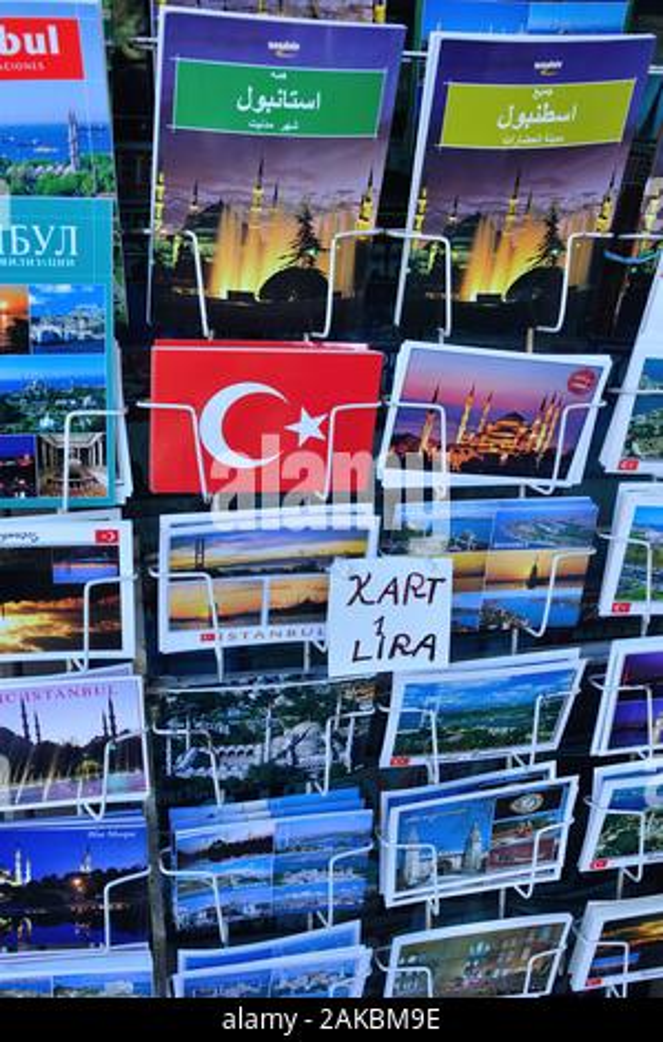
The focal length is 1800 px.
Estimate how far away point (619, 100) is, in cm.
124.1
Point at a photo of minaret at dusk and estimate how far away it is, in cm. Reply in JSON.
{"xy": [493, 413], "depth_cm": 132.7}
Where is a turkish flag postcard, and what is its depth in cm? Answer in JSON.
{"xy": [262, 415], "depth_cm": 129.1}
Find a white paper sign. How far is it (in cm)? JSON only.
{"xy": [389, 615], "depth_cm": 137.2}
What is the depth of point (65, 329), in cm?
122.8
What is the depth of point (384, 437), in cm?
132.4
